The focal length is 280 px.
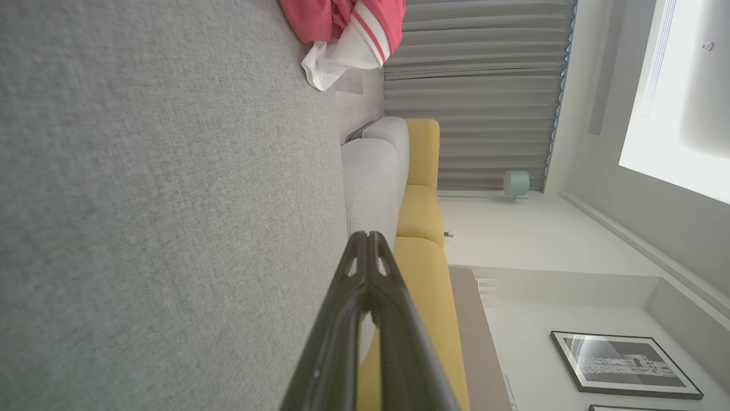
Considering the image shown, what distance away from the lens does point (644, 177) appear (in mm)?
2314

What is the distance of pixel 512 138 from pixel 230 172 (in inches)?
152.67

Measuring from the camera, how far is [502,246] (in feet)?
7.474

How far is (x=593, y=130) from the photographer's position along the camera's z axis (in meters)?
2.997

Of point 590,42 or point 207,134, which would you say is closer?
point 207,134

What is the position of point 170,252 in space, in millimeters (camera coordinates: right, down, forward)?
(-85, 15, 120)

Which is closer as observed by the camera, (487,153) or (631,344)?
(631,344)

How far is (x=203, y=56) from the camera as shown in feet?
0.434

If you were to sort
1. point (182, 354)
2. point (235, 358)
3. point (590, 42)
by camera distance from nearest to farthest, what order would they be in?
point (182, 354) < point (235, 358) < point (590, 42)

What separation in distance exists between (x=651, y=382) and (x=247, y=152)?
7.179ft

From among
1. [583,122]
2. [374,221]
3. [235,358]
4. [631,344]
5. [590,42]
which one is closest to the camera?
[235,358]

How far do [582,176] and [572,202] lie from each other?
1.067 ft

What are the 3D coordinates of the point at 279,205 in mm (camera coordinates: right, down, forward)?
(-63, -9, 204)

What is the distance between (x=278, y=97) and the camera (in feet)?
0.655

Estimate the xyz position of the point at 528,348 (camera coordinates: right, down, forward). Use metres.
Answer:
(1.003, 0.801, 1.680)

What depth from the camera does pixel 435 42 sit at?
124.13 inches

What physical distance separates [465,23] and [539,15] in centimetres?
78.2

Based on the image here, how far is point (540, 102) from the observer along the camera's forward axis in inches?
126.17

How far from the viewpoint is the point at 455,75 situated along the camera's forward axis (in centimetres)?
324.5

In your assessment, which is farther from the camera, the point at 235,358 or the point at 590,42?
the point at 590,42

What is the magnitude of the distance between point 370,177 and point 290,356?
0.675m

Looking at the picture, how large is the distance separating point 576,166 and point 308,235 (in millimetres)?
4059

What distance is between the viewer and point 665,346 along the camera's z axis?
1.608 m
